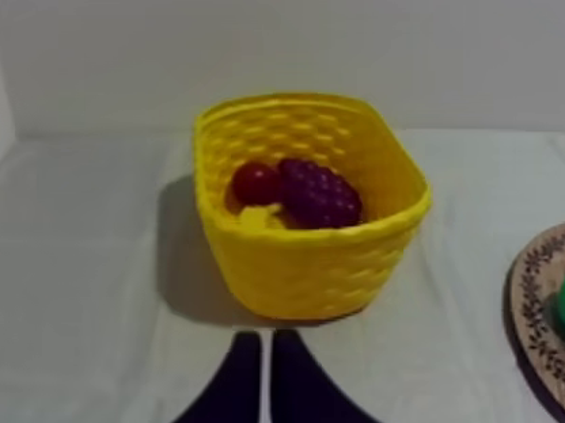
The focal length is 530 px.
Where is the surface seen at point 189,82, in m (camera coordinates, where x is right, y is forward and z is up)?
(-0.126, 0.695, 0.177)

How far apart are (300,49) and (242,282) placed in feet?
1.227

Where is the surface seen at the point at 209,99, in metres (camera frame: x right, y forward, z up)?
(-0.099, 0.712, 0.155)

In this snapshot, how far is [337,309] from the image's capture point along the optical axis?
1.471 ft

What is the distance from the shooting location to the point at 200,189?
412 mm

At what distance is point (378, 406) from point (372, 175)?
0.767ft

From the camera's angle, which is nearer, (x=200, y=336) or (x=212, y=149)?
(x=200, y=336)

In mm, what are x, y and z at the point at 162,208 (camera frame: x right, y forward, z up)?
(-136, 585, 4)

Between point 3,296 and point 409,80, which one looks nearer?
point 3,296

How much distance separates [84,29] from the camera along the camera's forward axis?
638mm

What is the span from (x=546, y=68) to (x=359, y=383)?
564 millimetres

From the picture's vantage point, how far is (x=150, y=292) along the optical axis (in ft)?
1.580

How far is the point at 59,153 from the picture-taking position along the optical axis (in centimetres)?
68.9

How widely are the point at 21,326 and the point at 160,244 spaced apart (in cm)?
16.8

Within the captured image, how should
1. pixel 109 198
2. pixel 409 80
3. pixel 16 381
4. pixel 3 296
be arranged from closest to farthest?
pixel 16 381
pixel 3 296
pixel 109 198
pixel 409 80

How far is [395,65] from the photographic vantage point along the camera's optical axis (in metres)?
0.694

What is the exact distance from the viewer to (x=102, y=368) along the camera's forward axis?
41.2 centimetres

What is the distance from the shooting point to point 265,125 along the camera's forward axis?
575 millimetres

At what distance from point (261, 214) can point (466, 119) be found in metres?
0.379

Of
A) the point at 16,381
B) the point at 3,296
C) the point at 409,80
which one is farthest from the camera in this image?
the point at 409,80

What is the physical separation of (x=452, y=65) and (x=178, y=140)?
1.297 feet

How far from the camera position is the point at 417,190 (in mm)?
425

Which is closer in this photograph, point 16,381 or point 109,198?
point 16,381
